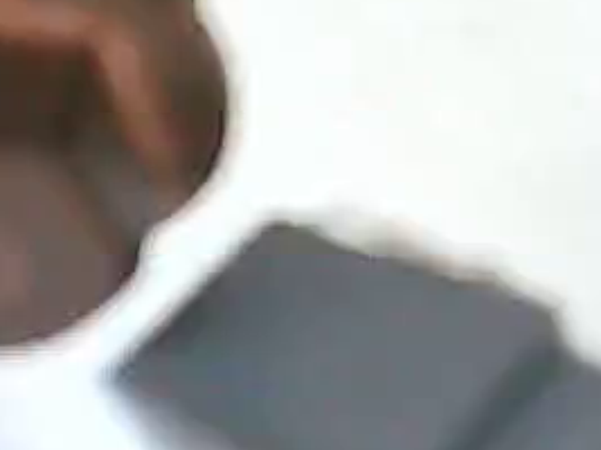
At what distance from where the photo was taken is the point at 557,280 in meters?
0.275

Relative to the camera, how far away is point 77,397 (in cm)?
23.8

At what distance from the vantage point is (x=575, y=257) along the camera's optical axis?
27.9 cm

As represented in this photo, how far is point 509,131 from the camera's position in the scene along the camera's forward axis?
11.84 inches

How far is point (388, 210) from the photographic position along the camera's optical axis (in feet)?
0.914

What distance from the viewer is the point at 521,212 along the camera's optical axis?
0.935 feet

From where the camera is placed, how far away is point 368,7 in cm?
31.9

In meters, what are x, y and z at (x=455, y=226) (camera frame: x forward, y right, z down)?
(0.280, 0.043, 0.000)

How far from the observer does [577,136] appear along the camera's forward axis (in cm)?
30.3

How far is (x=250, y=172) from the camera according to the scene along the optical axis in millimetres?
278

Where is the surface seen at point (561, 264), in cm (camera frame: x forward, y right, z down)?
(27.8, 7.3, 1.1)
